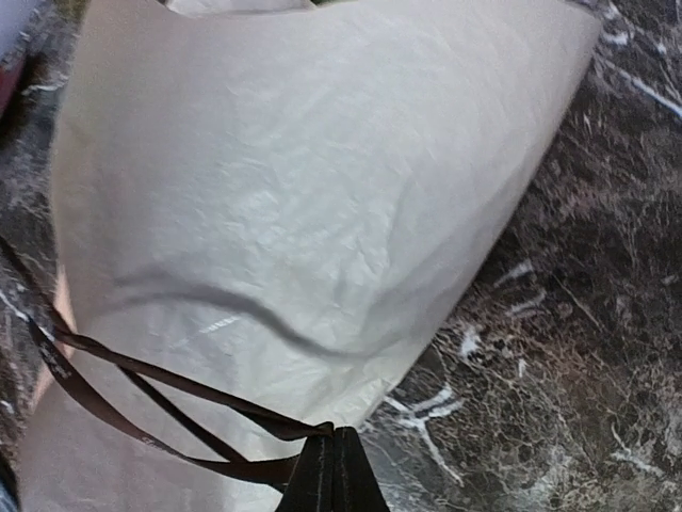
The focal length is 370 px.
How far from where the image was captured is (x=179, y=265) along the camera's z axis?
0.677ft

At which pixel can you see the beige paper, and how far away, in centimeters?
(298, 192), 19.5 centimeters

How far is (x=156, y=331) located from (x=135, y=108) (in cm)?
17.7

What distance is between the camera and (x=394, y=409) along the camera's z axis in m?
0.17

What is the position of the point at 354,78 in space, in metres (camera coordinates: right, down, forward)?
(0.013, -0.105, 0.197)

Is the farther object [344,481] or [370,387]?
[370,387]

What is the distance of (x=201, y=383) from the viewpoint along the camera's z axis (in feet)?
0.62

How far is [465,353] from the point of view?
0.17m

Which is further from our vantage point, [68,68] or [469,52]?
[68,68]

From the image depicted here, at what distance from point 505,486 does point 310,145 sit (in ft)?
0.71

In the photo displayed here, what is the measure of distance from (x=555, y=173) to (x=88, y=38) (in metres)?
0.44

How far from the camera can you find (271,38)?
0.720ft

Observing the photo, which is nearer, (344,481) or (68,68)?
(344,481)

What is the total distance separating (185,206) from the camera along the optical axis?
0.21 m

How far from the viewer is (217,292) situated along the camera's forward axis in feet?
0.64

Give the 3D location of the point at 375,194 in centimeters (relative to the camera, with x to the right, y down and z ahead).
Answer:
(2.3, -3.2, 18.5)

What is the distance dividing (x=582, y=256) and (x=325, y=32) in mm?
204

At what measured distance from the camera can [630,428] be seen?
0.14m
